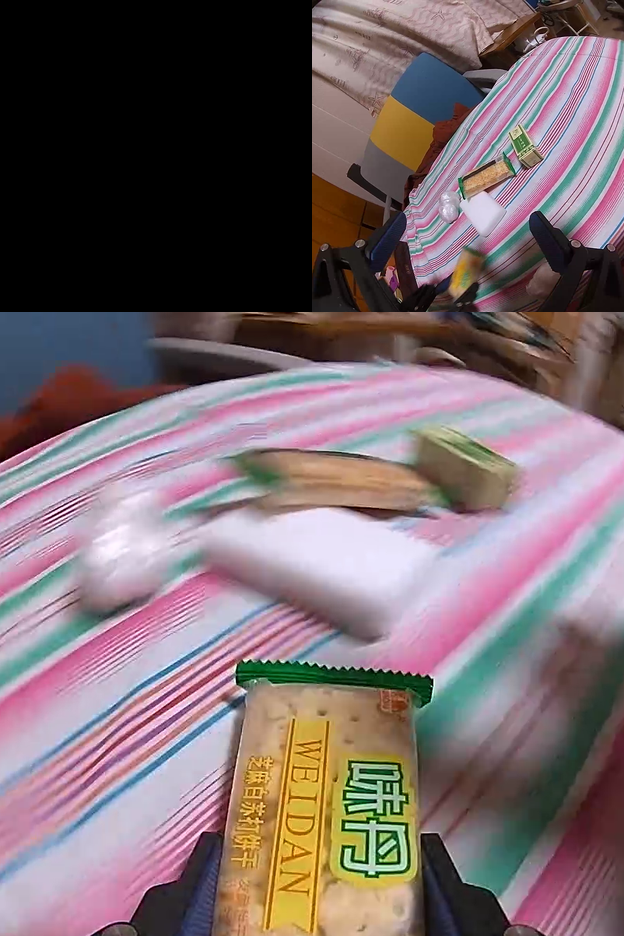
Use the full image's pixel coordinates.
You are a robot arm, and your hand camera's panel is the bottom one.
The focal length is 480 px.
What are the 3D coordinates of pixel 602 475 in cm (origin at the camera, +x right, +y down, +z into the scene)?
(25.6, -14.6, 36.2)

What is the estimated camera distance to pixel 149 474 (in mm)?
303

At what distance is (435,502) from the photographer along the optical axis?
0.280m

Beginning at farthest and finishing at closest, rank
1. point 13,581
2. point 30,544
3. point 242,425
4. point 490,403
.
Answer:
point 490,403
point 242,425
point 30,544
point 13,581

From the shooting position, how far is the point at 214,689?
16.7 centimetres

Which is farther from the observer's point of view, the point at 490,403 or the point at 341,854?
the point at 490,403

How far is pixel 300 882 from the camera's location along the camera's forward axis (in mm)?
94

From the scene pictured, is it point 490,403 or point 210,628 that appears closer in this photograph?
point 210,628

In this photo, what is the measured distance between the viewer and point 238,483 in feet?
0.947

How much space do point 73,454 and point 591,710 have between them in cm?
38.7

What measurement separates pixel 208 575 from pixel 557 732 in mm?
162

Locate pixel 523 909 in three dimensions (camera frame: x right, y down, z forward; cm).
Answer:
(6.0, 7.7, 10.7)

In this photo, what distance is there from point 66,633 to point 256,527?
97 millimetres

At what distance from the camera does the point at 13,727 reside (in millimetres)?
151

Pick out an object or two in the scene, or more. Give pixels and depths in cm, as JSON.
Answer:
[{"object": "WEIDAN cracker packet", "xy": [322, 859], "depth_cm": 9.8}]

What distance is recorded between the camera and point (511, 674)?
0.175 meters

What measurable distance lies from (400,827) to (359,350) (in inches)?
42.11

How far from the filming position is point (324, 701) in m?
0.138
